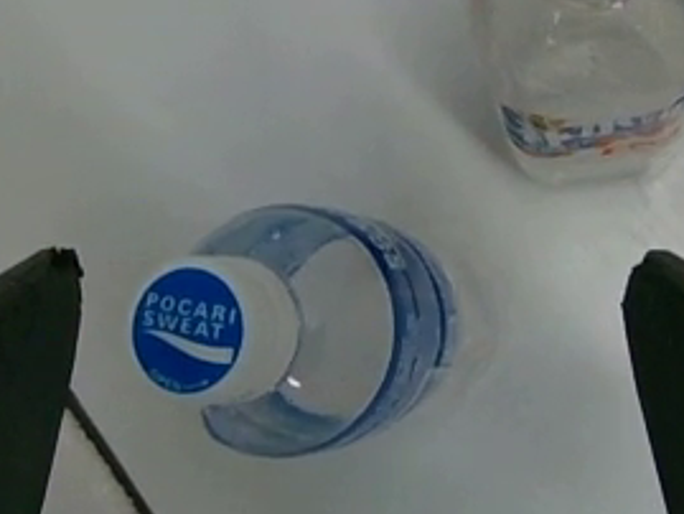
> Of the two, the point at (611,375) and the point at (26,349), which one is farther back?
The point at (611,375)
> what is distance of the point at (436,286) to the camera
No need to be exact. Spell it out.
Twenty-eight centimetres
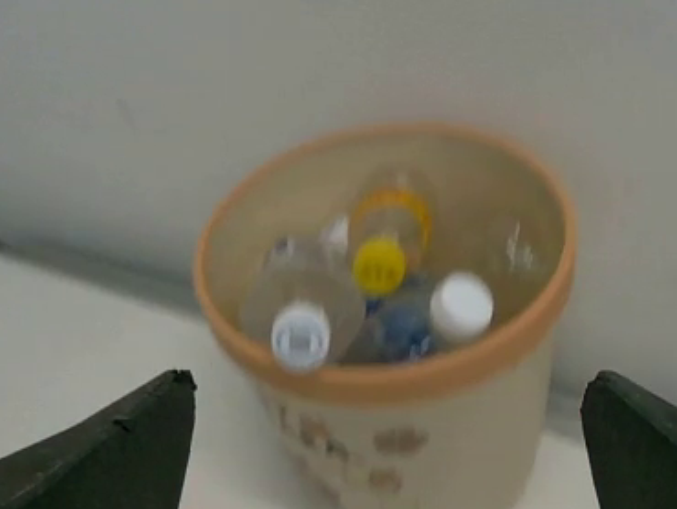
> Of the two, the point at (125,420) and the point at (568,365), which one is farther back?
The point at (568,365)
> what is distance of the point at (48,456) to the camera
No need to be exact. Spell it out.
Ten centimetres
